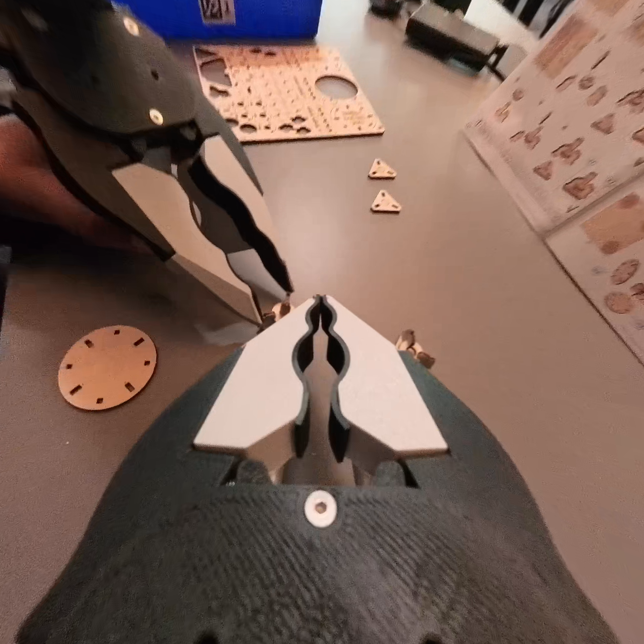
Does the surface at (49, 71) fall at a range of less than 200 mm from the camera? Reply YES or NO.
YES

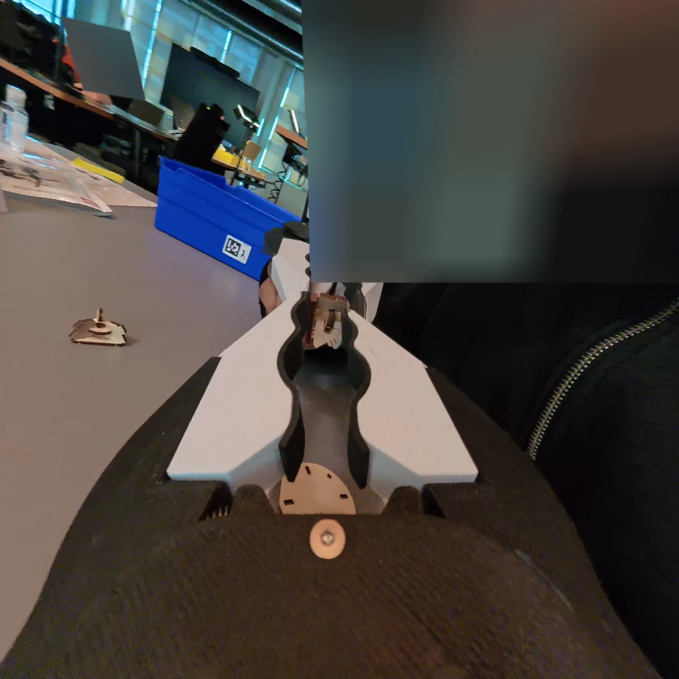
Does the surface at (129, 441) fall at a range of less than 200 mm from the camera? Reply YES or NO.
YES

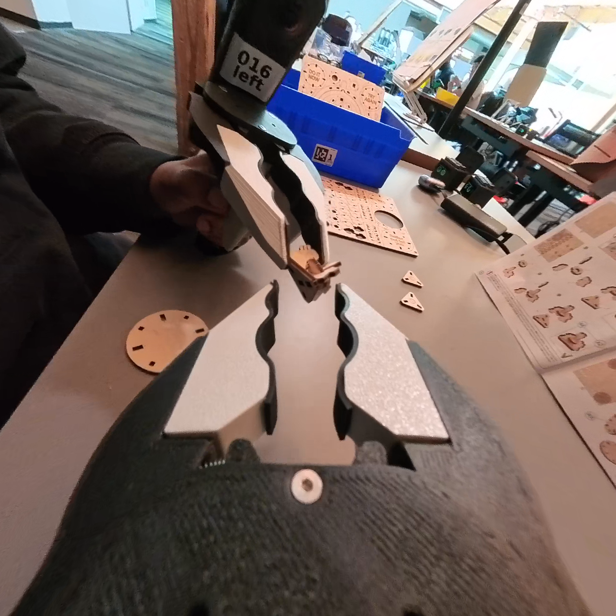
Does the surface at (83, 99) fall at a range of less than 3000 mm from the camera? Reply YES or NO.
YES

